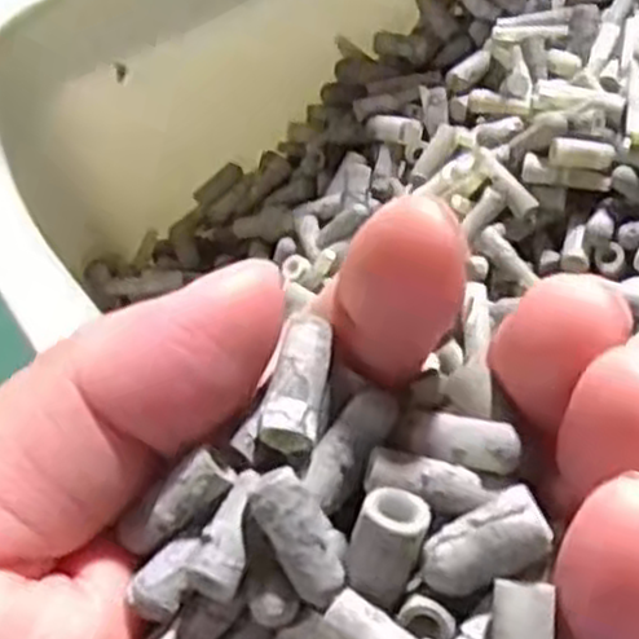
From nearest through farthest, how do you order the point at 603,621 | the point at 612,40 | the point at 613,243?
the point at 603,621, the point at 613,243, the point at 612,40

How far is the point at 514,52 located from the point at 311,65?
5.7 cm

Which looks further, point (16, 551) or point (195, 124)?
point (195, 124)

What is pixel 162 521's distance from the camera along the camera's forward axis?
120 mm

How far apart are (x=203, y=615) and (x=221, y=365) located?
3.0 cm

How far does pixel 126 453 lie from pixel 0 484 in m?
0.01

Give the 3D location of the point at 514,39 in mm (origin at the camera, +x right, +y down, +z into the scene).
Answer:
(51, -74, 259)

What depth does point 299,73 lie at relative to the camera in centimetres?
27.6

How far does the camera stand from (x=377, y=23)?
28.0cm

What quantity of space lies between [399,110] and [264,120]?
0.04m

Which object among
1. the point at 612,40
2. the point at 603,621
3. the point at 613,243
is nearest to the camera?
the point at 603,621

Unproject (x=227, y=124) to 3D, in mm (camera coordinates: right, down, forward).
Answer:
(-26, -54, 271)

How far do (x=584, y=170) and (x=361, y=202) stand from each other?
0.180 feet

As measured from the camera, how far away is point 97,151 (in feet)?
0.81

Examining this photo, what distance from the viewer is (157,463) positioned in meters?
0.12

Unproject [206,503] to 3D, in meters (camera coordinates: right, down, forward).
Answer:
(-0.014, 0.022, 0.120)

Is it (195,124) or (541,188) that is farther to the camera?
(195,124)

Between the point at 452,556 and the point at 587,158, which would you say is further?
the point at 587,158

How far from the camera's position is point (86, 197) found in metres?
0.25

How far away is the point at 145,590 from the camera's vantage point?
4.63 inches

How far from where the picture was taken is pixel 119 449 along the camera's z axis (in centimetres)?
11.8

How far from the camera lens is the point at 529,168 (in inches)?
9.06
